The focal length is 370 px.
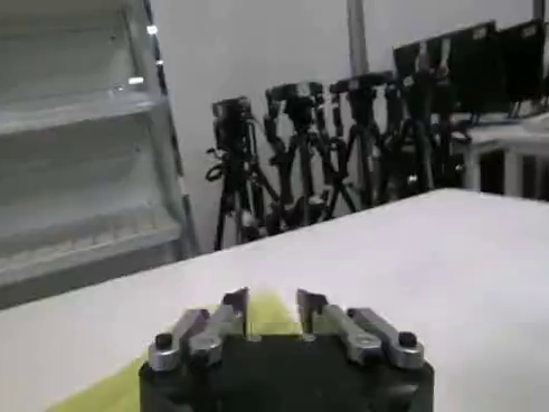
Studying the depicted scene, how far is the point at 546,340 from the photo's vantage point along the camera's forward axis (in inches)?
12.24

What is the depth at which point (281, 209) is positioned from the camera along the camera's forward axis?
4.210ft

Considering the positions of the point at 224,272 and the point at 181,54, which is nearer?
the point at 224,272

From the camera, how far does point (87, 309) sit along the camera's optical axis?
18.42 inches

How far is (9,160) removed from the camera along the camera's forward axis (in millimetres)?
1148

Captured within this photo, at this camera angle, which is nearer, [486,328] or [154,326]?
[486,328]

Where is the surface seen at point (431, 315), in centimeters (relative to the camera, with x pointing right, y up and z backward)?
(15.1, -10.6, -36.4)

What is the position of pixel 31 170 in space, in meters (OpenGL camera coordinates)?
(-0.810, 0.118, -1.177)

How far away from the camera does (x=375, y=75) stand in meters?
1.341

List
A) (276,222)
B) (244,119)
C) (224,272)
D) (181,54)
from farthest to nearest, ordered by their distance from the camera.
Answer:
1. (181,54)
2. (276,222)
3. (244,119)
4. (224,272)

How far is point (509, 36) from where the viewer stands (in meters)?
1.610

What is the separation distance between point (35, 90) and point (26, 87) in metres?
0.026

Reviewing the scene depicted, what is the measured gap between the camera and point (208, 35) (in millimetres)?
1537

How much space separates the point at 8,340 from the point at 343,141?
133.7 cm

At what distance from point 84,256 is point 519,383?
37.24 inches

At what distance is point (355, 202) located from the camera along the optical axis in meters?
1.677

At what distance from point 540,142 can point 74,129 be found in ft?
5.099
